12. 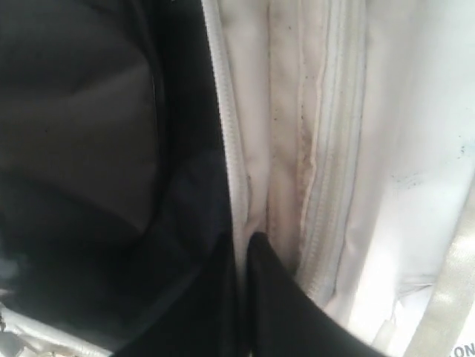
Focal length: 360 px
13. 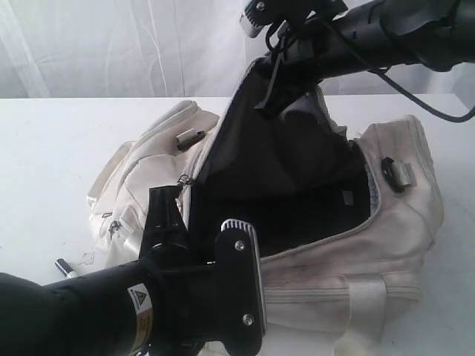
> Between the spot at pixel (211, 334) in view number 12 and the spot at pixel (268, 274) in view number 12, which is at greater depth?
My answer is the spot at pixel (268, 274) in view number 12.
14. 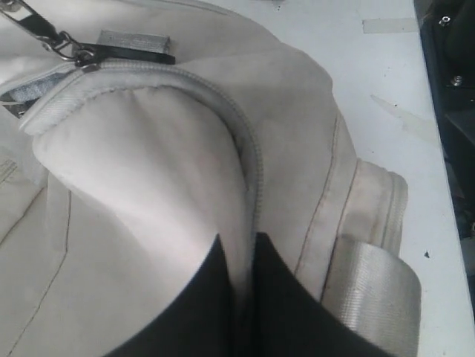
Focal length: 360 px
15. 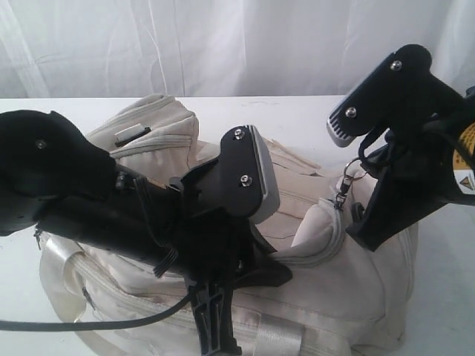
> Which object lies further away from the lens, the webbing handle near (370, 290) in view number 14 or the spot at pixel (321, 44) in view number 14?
The spot at pixel (321, 44) in view number 14, by depth.
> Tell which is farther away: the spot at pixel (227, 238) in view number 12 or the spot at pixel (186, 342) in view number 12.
The spot at pixel (227, 238) in view number 12, it's more distant.
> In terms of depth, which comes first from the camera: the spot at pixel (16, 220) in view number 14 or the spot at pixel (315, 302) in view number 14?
I'd say the spot at pixel (315, 302) in view number 14.
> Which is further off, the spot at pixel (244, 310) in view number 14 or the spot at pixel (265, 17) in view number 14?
The spot at pixel (265, 17) in view number 14, I'd say.
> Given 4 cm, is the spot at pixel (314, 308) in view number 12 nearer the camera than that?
no
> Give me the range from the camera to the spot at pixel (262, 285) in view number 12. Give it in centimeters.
I'd say 8.4 cm.
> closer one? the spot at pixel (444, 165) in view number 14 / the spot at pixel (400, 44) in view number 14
the spot at pixel (444, 165) in view number 14
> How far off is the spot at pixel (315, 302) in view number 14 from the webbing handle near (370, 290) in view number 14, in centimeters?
I'd say 9.3 cm.
